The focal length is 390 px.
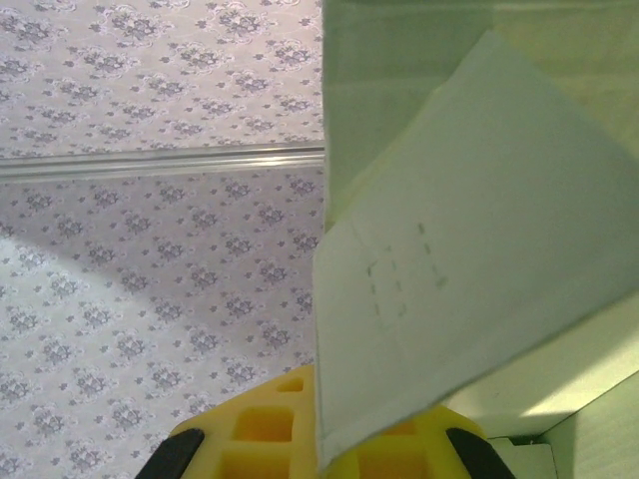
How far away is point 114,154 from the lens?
2.488 ft

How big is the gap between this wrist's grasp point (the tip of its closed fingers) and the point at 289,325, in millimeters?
630

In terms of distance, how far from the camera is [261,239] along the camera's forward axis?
2.475 feet

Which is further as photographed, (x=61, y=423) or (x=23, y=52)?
(x=61, y=423)

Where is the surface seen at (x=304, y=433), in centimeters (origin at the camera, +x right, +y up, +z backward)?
(-0.3, -3.2, -6.3)

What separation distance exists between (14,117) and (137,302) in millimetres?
366

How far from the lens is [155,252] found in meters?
0.741

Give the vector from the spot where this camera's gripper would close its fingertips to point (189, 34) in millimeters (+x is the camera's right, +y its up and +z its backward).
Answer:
(-171, 301, -407)

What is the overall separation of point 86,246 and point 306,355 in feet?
1.531

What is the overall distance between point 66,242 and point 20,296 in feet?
0.402

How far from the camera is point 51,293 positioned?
71.4 centimetres

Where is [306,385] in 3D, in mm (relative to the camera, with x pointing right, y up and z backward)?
(-3, -30, -80)

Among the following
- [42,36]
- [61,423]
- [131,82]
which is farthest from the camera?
[61,423]

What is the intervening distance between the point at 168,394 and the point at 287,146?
50.8 centimetres

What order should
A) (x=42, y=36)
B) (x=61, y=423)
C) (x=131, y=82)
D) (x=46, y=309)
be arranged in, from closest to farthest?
1. (x=42, y=36)
2. (x=131, y=82)
3. (x=61, y=423)
4. (x=46, y=309)

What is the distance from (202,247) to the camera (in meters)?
0.747

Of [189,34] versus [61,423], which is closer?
[189,34]

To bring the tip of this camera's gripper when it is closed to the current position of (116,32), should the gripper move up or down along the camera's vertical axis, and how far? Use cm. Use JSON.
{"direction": "up", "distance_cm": 29.8}

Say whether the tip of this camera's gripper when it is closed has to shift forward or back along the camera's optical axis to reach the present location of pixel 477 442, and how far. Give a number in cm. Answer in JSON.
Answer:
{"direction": "back", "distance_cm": 3.4}

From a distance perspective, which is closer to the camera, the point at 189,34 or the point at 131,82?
the point at 189,34

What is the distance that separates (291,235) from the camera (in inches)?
29.87

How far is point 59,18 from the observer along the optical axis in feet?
1.520

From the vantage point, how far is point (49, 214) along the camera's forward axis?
756 millimetres

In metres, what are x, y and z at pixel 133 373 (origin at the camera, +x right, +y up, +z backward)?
(-0.329, -0.235, -0.678)

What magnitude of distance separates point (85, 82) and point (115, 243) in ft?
0.988

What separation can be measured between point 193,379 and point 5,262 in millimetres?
425

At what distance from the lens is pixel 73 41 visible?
497 mm
